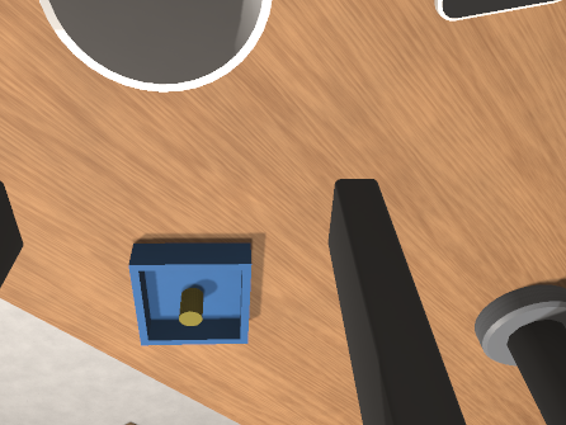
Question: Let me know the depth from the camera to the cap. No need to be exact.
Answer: 15 inches.

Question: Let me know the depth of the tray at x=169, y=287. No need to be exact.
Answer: 15 inches.

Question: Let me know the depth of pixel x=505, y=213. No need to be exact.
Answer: 15 inches.

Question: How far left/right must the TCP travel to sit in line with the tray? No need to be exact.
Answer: Left: 2 inches.

